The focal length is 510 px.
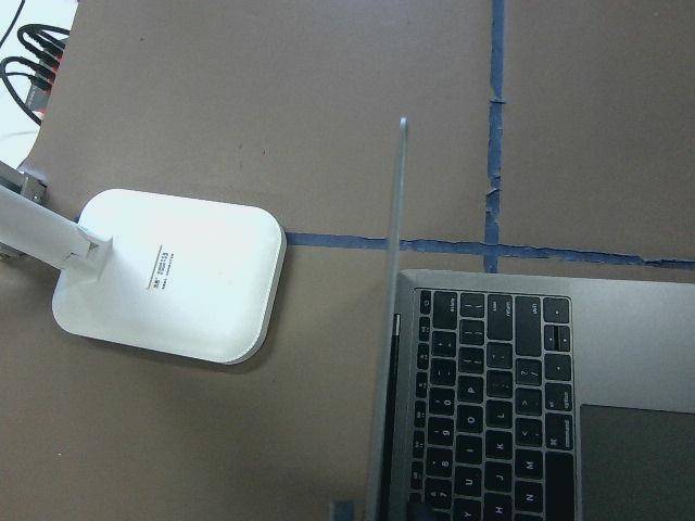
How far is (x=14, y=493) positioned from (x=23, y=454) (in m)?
0.027

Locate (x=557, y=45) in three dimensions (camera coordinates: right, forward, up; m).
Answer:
(0.170, 0.409, 0.177)

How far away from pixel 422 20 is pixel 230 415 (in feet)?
1.175

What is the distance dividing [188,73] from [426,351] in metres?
0.321

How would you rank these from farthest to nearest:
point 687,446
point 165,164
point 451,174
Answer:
point 165,164
point 451,174
point 687,446

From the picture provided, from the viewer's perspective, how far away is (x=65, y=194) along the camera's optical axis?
0.433 m

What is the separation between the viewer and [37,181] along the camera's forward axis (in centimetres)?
43.1

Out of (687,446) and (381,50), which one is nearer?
(687,446)

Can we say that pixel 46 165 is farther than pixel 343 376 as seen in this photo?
Yes

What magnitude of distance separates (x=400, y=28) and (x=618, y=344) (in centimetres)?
30.6

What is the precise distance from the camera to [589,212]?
36.6 cm

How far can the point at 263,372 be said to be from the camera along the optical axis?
14.37 inches

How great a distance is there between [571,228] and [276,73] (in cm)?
27.4

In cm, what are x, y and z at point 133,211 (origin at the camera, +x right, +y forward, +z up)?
(-17.1, 40.3, 4.2)

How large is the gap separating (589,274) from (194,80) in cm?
36.2

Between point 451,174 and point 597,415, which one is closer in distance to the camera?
point 597,415

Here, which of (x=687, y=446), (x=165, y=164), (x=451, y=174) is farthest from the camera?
(x=165, y=164)

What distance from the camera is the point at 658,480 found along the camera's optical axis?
310mm

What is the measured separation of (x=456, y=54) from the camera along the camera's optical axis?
41.9cm

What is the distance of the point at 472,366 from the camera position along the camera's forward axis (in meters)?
0.342

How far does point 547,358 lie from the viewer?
337 millimetres

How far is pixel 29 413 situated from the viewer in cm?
38.1

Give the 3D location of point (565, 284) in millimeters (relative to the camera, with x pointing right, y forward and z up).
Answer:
(151, 352, -15)
